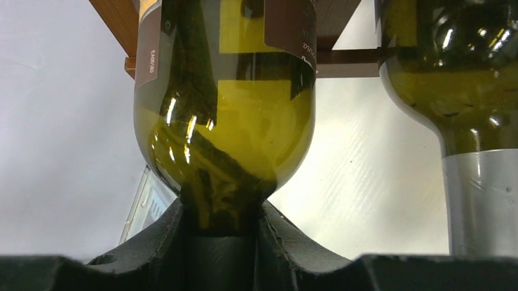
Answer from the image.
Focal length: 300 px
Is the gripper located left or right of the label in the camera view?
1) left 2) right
1
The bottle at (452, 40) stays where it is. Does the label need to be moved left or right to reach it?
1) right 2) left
1
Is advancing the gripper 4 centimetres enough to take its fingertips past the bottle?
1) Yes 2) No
1
